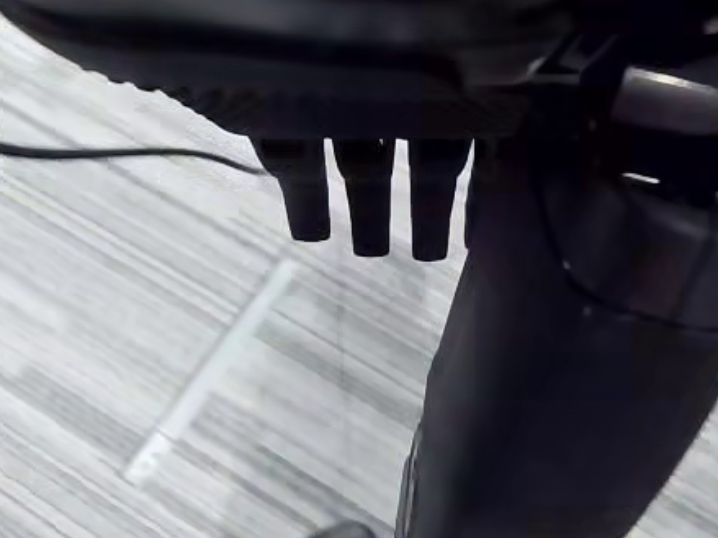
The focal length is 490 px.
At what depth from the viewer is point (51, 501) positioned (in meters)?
0.631

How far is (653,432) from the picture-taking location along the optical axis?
0.064 meters

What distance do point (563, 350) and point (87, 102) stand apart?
3.139ft

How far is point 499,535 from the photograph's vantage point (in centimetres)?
8.5

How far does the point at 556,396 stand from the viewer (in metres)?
0.066

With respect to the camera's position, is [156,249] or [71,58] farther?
[156,249]

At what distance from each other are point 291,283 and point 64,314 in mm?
295

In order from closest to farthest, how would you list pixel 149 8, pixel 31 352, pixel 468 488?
pixel 149 8, pixel 468 488, pixel 31 352

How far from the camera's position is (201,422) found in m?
0.643

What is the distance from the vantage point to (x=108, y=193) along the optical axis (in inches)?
31.43

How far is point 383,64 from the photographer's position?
54 millimetres

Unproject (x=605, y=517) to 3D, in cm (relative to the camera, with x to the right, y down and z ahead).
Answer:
(4.1, 4.2, 7.5)

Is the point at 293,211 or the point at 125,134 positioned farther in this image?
the point at 125,134

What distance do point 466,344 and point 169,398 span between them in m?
0.653

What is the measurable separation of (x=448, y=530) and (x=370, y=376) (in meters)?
0.549

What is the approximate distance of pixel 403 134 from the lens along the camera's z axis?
0.079 metres

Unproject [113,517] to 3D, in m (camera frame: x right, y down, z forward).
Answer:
(-0.276, 0.287, 0.614)

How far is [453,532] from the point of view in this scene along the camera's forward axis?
0.296 ft

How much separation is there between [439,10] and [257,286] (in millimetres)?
676

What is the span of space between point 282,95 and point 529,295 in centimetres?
4.1

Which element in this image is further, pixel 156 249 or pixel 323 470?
pixel 156 249

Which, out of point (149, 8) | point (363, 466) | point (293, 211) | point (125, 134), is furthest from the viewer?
point (125, 134)

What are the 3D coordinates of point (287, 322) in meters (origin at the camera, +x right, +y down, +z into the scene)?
(-0.092, 0.074, 0.680)
